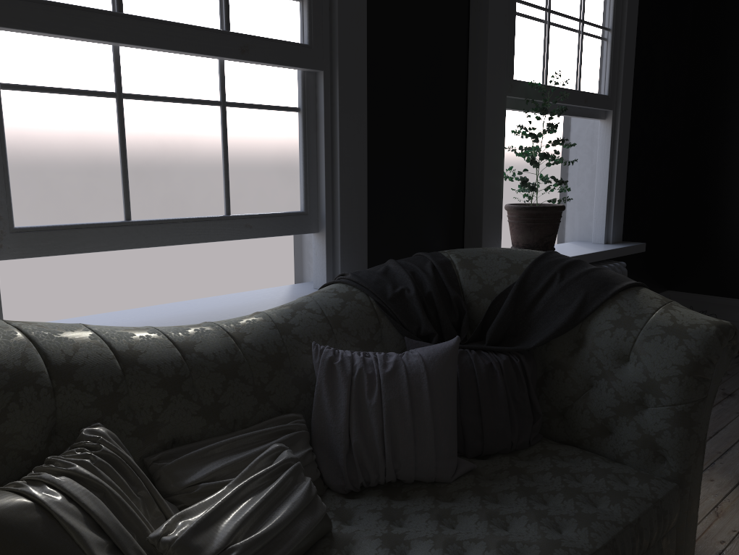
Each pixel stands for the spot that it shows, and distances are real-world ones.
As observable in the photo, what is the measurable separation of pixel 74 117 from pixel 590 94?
350 cm

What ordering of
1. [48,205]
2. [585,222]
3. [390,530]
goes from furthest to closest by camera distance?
[585,222]
[48,205]
[390,530]

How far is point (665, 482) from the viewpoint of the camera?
7.09ft

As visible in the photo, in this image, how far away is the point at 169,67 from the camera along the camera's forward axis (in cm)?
245

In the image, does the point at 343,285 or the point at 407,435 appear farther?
the point at 343,285

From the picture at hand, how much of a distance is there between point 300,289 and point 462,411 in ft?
3.62

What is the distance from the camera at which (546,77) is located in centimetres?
412

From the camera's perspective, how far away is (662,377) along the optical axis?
2215 millimetres

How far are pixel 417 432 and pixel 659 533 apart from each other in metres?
0.84

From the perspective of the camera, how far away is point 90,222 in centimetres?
229

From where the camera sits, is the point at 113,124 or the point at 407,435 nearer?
the point at 407,435

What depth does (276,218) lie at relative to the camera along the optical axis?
283 cm

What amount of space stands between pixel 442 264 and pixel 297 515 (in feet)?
4.29

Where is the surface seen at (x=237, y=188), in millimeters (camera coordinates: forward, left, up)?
(2709, 558, 373)

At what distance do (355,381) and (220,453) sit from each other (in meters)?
0.49

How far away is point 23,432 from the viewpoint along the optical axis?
1.53m

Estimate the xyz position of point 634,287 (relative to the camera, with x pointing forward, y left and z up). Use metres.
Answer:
(2.49, -1.03, -0.04)

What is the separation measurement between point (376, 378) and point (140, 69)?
1.42 m

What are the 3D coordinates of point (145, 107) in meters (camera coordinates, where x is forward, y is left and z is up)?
(2.40, 0.83, 0.63)

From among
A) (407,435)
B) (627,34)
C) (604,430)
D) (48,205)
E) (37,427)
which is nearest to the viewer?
(37,427)

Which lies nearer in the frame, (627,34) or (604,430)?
(604,430)

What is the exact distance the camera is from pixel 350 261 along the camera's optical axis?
10.0 ft

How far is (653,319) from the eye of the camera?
232cm
